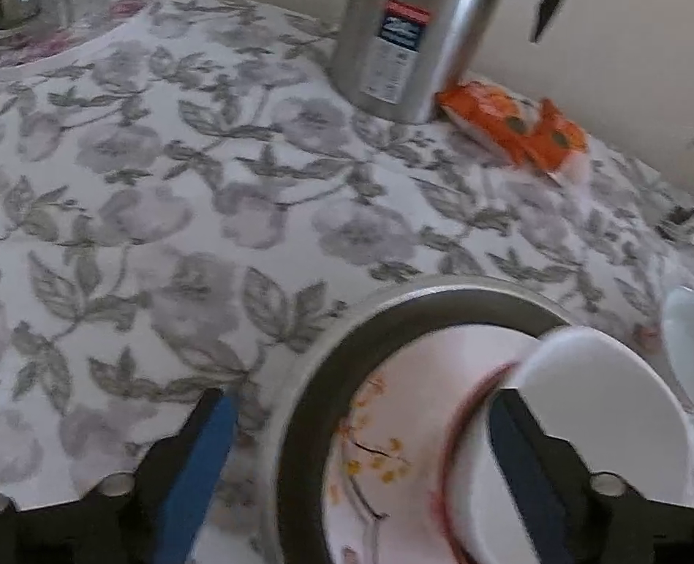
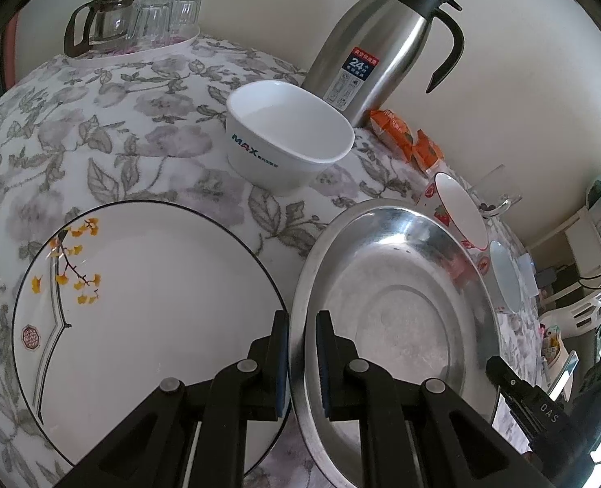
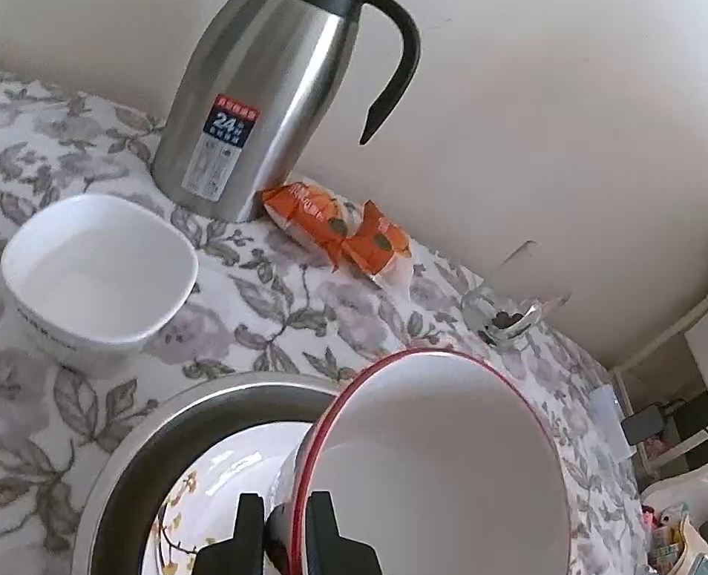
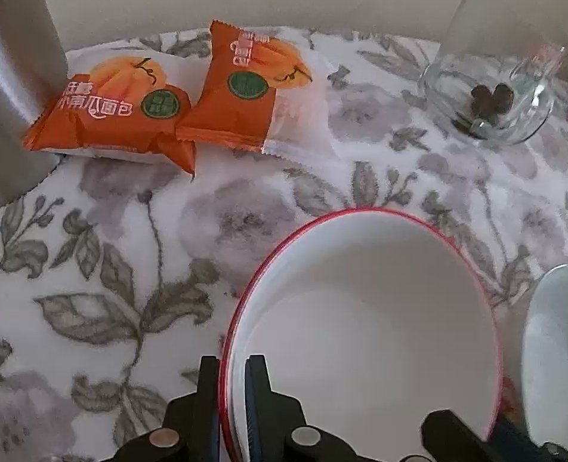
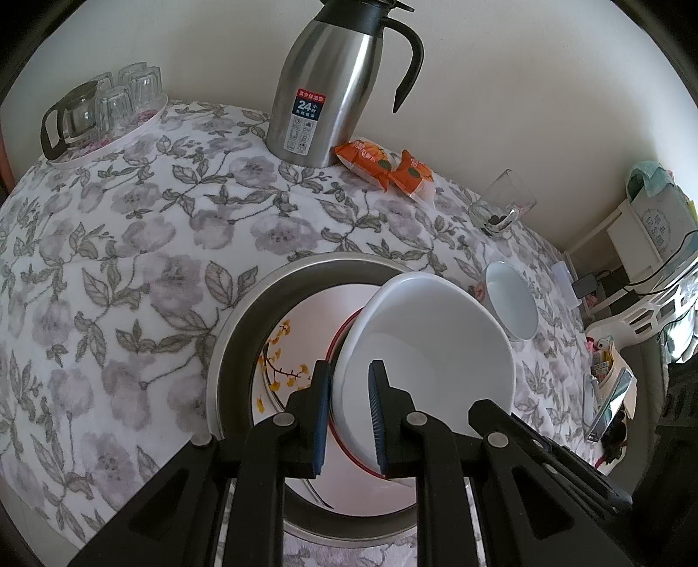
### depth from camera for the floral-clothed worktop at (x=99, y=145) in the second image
6.5 in

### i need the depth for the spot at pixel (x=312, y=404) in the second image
3.9 in

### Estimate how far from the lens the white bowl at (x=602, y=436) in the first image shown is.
6.6 in

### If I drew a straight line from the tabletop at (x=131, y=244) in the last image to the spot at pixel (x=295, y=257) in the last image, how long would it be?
7.5 in

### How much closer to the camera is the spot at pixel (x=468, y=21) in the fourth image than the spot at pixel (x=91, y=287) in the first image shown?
2.6 in

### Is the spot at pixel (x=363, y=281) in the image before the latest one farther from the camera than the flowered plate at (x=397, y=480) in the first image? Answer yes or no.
no

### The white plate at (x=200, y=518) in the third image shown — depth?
7.3 in

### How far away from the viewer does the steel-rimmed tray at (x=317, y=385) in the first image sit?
7.9 in

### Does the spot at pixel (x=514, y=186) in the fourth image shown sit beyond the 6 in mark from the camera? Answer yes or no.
yes

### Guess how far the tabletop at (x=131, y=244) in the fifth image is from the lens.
8.4 in

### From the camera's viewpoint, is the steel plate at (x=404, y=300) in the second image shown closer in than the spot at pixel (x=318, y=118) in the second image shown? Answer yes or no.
yes

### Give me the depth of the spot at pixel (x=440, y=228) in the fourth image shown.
8.4 in

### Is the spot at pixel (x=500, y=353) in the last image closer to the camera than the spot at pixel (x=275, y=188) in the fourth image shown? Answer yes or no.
yes

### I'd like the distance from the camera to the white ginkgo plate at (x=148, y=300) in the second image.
5.4 in

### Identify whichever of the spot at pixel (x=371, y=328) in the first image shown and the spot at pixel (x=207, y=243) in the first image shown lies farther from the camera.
the spot at pixel (x=207, y=243) in the first image shown

